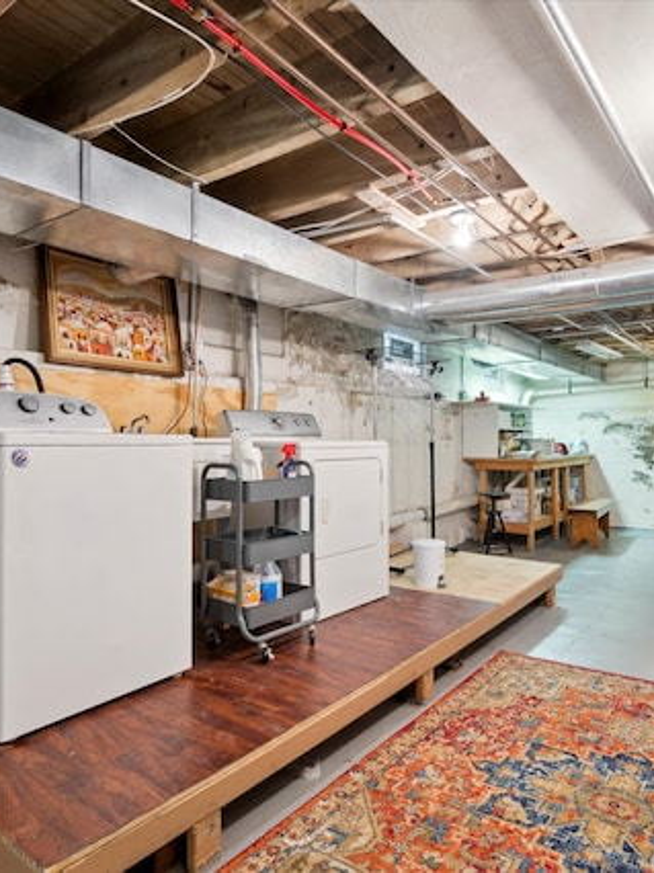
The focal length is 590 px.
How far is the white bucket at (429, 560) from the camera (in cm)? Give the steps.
Edge pixels: (429, 537), (429, 589)
Physical size ≈ 33.5 cm
Apparent size = 589 - 537 = 52 px
Depth = focal length × physical size / apparent size = 590 × 33.5 / 52 = 380.1 cm
